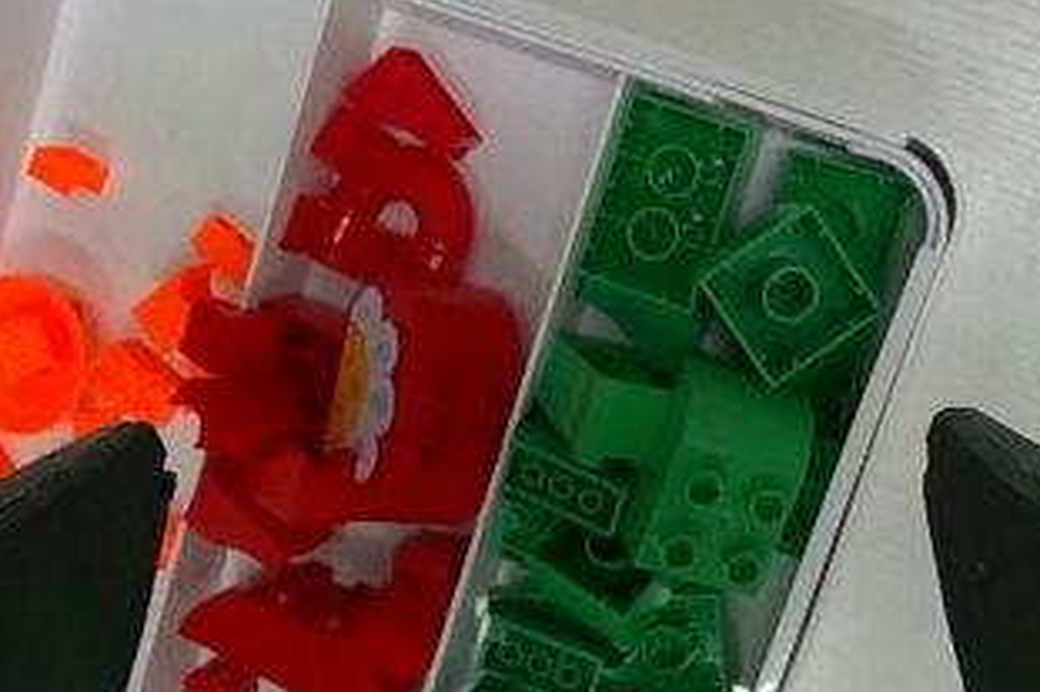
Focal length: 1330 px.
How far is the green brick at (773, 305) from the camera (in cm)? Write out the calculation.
Actual size ≈ 3.2 cm
Edge pixels: (734, 333), (844, 258)
Size in the image = √((844 - 734)² + (333 - 258)²) = 133 px
Distance from the camera = focal length × actual size / size in the image = 1330 × 3.2 / 133 = 32.0 cm
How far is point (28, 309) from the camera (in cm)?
38.7
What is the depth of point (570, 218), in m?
0.355
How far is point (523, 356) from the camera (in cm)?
35.9
